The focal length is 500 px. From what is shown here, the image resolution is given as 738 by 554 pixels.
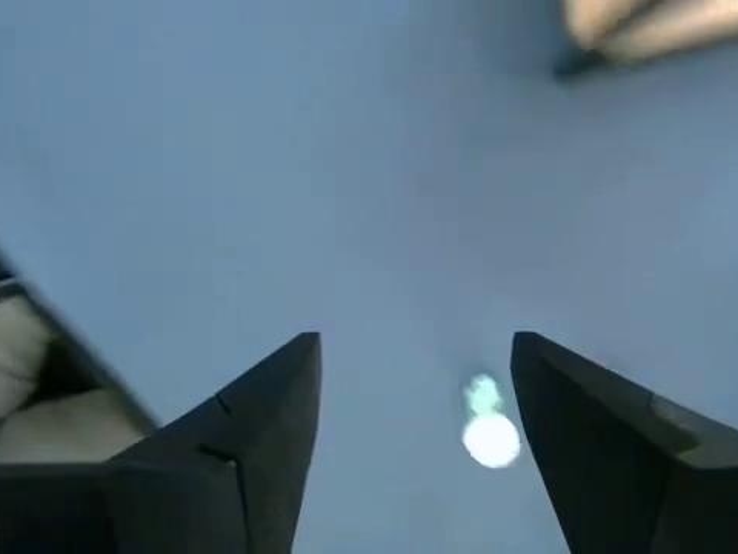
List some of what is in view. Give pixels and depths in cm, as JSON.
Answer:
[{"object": "small white bottle", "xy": [486, 439], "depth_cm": 26.6}]

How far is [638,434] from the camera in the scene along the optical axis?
6.4 centimetres

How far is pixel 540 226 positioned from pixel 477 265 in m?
0.04

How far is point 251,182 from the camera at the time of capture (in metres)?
0.30

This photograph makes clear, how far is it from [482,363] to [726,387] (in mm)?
141

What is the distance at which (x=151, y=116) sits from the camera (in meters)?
0.30

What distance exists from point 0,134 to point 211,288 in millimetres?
167

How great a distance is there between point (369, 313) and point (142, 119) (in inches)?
7.14

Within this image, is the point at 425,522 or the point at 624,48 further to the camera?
the point at 425,522

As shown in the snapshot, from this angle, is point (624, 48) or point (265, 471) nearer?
point (265, 471)

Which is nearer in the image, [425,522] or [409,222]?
[409,222]

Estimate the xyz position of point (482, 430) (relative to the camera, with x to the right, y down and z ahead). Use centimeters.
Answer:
(6.3, 8.5, 27.7)

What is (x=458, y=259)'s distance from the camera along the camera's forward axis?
29.2 centimetres

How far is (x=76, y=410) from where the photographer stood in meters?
0.37

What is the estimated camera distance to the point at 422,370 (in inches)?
12.22

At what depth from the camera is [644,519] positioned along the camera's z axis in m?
0.06

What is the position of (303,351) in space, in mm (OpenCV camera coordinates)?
(-12, 14, 95)

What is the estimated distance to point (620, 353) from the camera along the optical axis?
289 millimetres
